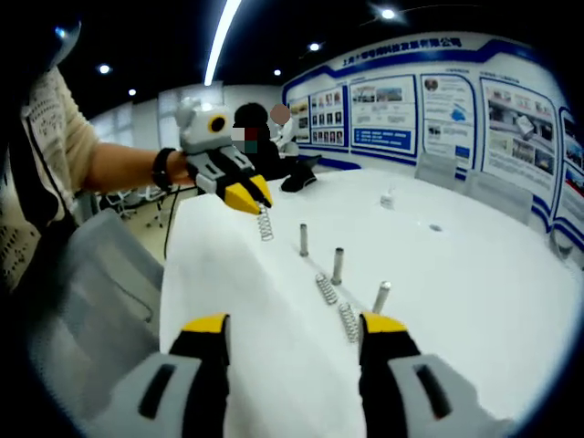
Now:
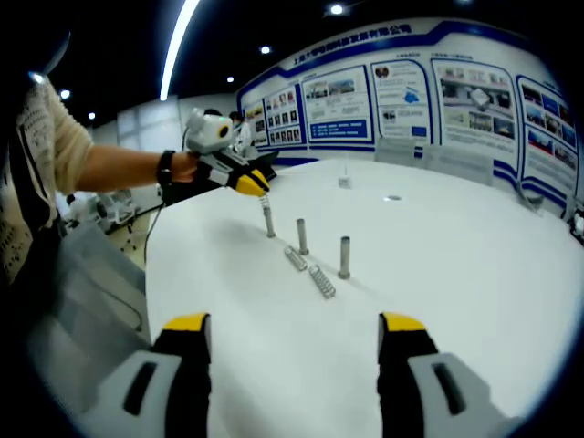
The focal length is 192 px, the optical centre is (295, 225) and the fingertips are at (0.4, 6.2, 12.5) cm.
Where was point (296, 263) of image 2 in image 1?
[325, 292]
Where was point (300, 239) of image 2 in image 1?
[335, 267]
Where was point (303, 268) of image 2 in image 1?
[332, 302]
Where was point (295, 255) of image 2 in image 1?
[326, 283]
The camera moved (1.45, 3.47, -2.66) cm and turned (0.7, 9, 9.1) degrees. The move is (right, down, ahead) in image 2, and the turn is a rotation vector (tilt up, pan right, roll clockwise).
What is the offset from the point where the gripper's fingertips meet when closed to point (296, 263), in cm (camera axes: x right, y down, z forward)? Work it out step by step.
Same point in image 1: (325, 292)
Lens distortion: too large to triangulate
Estimated depth ~ 27.2 cm
Right of the camera = (x - centre x) * depth / focal length = (296 - 295) * 27.2 / 192 = 0.1 cm
Down from the camera = (y - centre y) * depth / focal length = (263 - 225) * 27.2 / 192 = 5.4 cm
Offset = (right, down, depth) - fingertips = (0.1, 5.4, 27.2) - (0.4, 6.2, 12.5) = (-0.3, -0.8, 14.7) cm
If I closed now, would that point be between the fingertips? no
